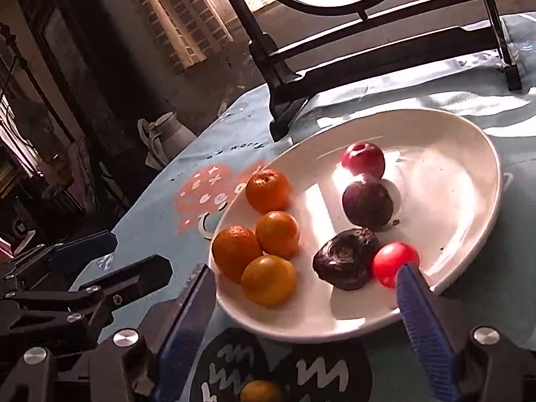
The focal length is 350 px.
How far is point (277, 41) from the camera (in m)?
1.167
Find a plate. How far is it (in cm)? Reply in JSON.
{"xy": [445, 173], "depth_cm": 27.5}
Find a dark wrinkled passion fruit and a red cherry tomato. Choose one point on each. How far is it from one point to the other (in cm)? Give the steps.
Dark wrinkled passion fruit: pixel (342, 261), depth ~ 22.4 cm
Red cherry tomato: pixel (391, 256), depth ~ 20.5 cm
Offset in the image plane ~ 3.0 cm
Depth offset = 22.4 - 20.5 = 1.9 cm
Straight-line distance = sqrt(offset in the image plane**2 + depth offset**2) = sqrt(3.0**2 + 1.9**2) = 3.6 cm
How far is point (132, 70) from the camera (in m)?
1.492
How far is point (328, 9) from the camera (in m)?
0.442
